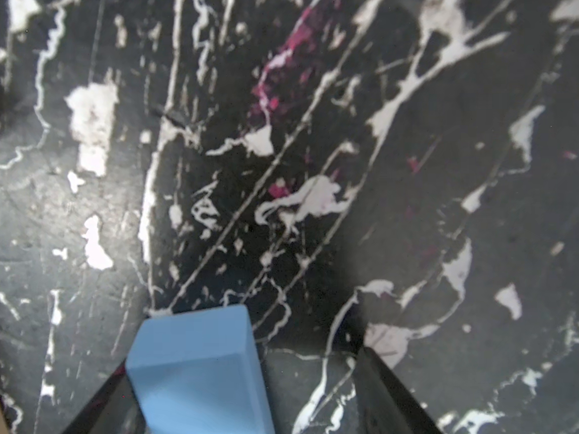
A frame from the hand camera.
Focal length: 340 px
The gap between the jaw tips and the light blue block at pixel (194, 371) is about 2.6 centimetres.
